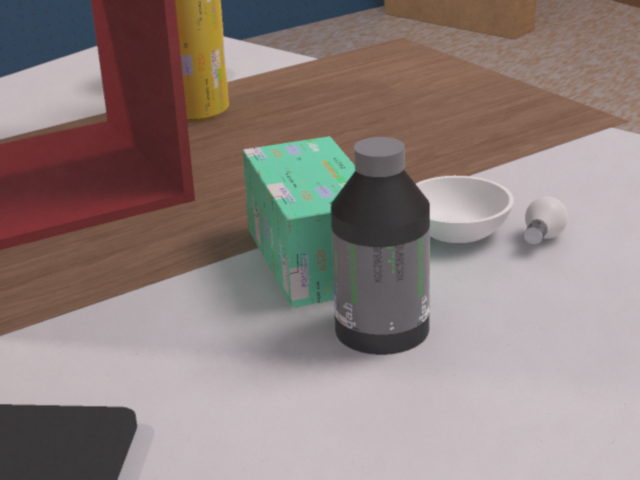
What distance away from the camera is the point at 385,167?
0.65 meters

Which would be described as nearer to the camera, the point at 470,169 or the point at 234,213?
the point at 234,213

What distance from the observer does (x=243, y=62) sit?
120.5 centimetres

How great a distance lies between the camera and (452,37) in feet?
13.26

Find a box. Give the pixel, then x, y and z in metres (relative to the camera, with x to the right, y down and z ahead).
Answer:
(296,212), at (-0.015, -0.018, 0.719)

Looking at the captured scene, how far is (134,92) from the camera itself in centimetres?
94.1

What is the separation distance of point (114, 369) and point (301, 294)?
0.437 feet

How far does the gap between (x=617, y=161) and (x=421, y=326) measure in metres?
0.33

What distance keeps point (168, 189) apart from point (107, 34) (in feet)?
0.55

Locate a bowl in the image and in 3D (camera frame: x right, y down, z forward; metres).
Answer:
(465, 206), at (0.111, -0.026, 0.851)

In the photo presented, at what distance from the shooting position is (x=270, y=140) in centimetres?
100.4

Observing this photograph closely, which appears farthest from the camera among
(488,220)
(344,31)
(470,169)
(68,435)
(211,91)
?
(344,31)

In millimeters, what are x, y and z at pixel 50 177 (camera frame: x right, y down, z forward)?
(-225, -52, 928)

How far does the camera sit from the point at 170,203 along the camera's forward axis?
88.7 centimetres

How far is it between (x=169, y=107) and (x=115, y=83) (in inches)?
5.39

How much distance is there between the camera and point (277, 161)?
79.3 centimetres

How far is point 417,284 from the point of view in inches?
26.60

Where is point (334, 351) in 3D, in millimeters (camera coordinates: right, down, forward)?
(9, 70, 695)

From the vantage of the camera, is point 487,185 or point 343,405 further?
point 487,185
